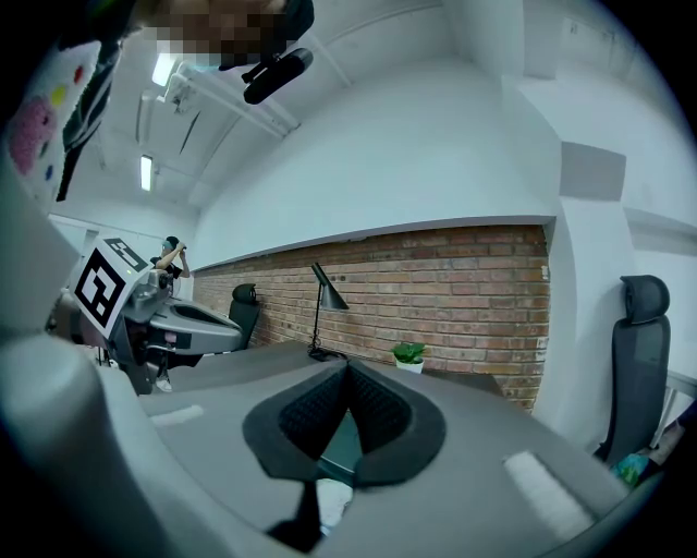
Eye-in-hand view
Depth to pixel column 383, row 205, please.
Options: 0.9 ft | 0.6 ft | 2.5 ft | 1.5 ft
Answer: 2.5 ft
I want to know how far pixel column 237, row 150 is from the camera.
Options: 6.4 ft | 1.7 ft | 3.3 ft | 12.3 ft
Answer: 6.4 ft
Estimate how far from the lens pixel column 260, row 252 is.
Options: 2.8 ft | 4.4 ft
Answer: 4.4 ft
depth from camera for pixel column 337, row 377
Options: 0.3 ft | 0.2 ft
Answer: 0.3 ft
